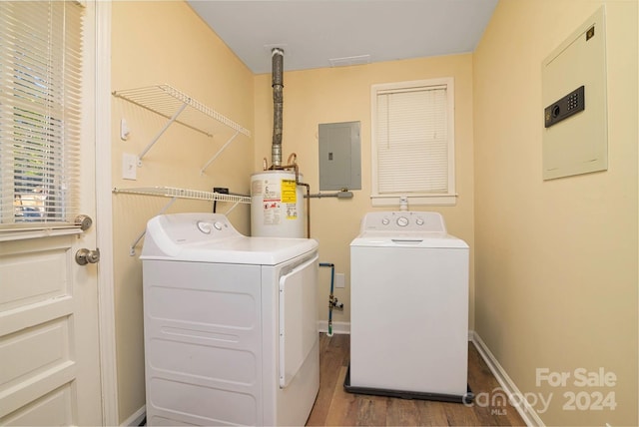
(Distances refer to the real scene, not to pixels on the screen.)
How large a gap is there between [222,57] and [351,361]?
2404mm

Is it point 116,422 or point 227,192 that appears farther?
point 227,192

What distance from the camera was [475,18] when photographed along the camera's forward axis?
1917 millimetres

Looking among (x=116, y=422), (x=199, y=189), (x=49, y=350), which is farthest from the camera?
(x=199, y=189)

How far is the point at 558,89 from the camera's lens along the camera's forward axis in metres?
1.14

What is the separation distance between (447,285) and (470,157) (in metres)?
1.33

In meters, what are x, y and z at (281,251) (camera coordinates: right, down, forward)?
(-0.16, 0.16, 1.14)

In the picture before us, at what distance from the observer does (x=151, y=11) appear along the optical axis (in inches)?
58.9

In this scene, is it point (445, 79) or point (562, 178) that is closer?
point (562, 178)

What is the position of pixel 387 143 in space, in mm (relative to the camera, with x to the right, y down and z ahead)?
(620, -638, 2482)

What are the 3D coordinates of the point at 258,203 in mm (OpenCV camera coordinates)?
(-497, -85, 2215)

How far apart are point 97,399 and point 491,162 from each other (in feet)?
8.45

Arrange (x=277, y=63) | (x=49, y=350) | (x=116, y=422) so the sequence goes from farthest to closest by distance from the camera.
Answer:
1. (x=277, y=63)
2. (x=116, y=422)
3. (x=49, y=350)

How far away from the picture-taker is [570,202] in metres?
1.08

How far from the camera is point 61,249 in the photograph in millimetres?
1080

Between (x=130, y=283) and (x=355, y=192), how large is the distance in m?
1.81

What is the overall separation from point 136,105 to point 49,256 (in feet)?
2.65

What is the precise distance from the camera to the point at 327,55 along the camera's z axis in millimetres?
2352

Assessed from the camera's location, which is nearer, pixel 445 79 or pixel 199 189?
pixel 199 189

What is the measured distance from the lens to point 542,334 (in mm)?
1262

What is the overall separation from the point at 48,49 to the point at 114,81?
26 centimetres

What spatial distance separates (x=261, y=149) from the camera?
271 centimetres

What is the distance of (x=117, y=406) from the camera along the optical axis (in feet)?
4.14
